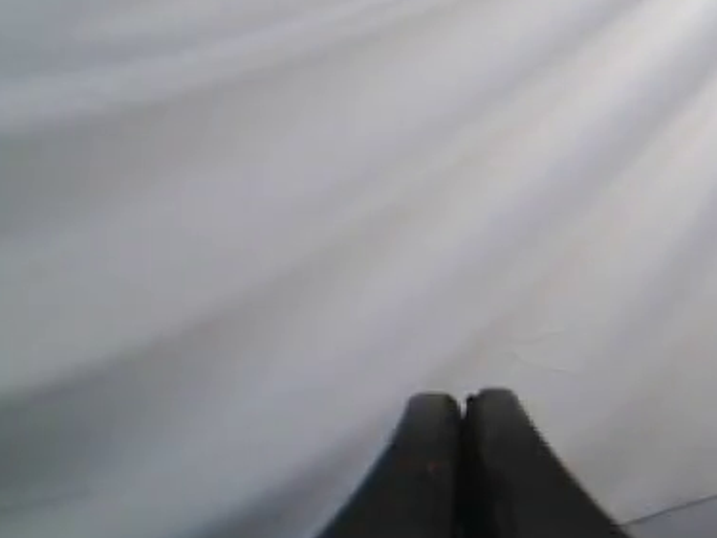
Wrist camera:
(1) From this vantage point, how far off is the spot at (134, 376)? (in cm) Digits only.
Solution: 98.4
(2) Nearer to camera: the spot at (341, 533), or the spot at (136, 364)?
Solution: spot at (341, 533)
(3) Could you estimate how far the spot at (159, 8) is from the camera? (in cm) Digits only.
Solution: 93.0
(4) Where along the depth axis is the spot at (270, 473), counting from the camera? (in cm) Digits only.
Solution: 98.9
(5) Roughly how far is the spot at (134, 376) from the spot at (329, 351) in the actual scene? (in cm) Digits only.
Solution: 19.6
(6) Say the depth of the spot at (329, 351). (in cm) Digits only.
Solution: 97.2
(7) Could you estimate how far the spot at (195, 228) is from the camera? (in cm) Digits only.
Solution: 96.6
